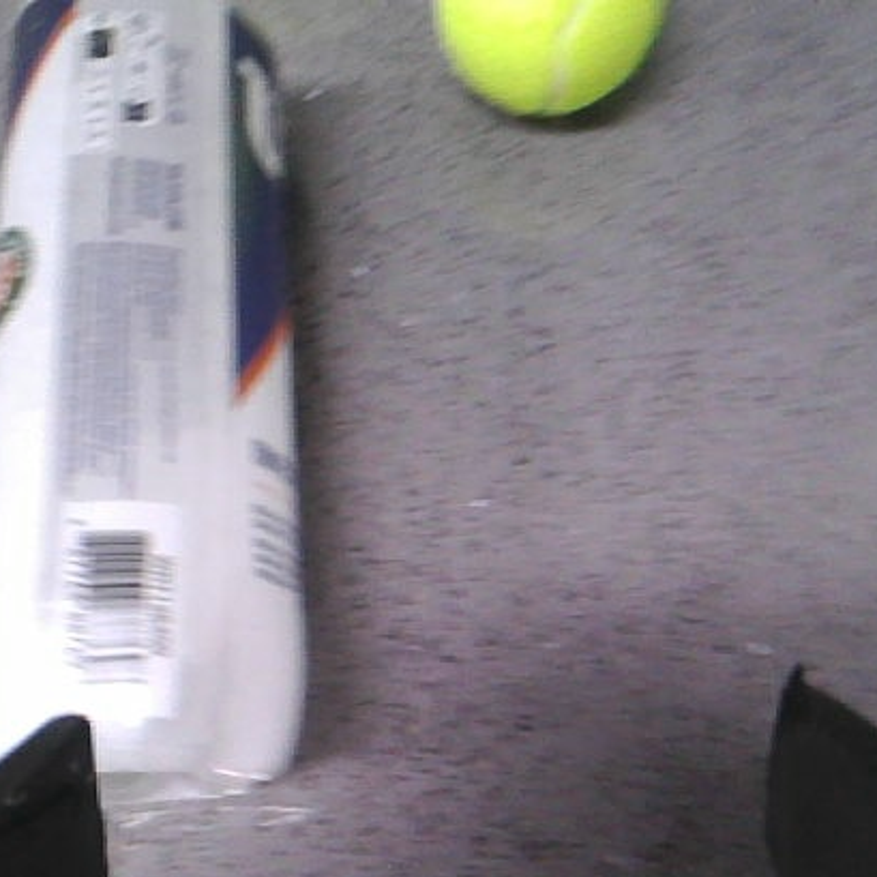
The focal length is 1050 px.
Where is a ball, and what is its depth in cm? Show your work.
Position in the image: (543, 58)
Endpoints: (449, 57), (644, 57)
Size in the image = 644 - 449 = 195 px
Real size ~ 5.9 cm
Distance from the camera = focal length * real size / size in the image = 1050 * 5.9 / 195 = 31.8 cm
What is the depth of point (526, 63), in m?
0.31
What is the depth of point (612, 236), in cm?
32.7
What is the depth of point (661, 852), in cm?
25.6
